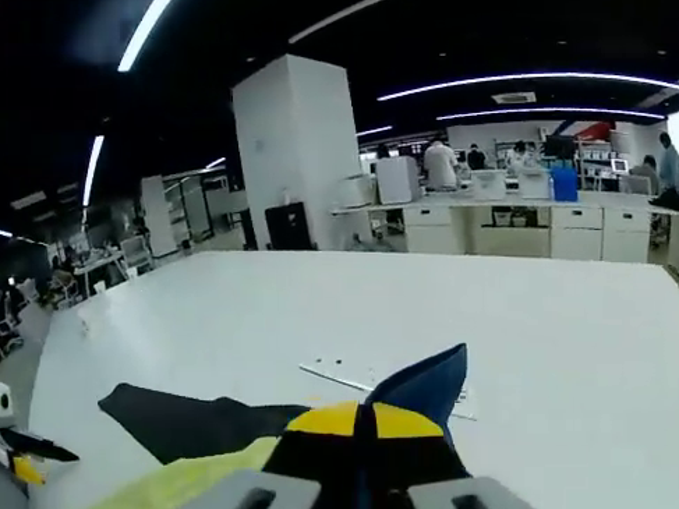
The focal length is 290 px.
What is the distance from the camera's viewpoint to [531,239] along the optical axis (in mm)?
3198

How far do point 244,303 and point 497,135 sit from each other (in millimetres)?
6126

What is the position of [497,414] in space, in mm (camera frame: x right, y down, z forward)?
(178, 184, 265)

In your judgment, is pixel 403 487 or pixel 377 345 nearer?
pixel 403 487

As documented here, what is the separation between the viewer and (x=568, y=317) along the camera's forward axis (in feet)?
1.31

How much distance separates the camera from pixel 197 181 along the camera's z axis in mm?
5389

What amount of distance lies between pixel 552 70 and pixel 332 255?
455.4cm

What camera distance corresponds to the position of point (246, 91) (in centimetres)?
290.2

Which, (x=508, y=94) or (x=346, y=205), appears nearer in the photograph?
(x=346, y=205)

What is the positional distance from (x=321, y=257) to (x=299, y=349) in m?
0.63

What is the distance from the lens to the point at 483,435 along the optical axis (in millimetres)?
243

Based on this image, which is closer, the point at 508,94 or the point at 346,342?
the point at 346,342

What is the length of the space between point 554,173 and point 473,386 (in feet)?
6.58

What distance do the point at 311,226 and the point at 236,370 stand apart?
2405mm

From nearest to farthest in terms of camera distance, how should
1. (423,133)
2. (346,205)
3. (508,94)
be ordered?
(346,205), (508,94), (423,133)

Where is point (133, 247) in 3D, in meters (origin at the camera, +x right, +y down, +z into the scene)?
(-3.159, -0.134, 3.688)

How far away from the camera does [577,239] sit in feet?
4.90

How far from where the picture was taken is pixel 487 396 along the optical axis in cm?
29.8

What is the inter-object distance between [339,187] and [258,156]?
1.07 meters

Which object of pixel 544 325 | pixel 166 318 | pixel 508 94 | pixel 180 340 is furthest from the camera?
pixel 508 94

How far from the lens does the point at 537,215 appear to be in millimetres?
3668

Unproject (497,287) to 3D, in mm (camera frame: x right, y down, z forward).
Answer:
(349, 73, 584)

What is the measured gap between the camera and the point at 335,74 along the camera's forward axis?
3004mm
